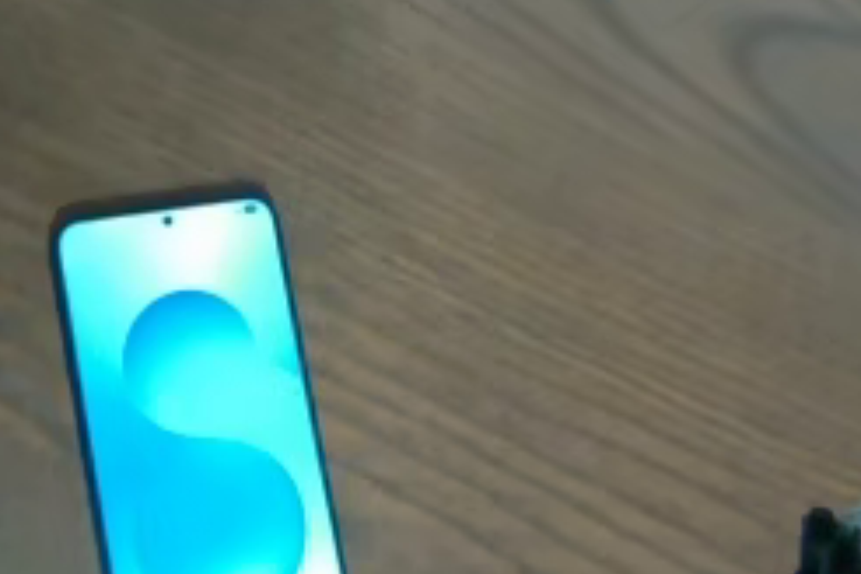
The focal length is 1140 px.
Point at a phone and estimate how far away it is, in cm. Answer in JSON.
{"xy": [180, 323], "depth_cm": 35.5}
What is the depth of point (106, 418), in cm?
34.0
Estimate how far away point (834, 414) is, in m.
0.462
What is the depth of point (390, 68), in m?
0.415
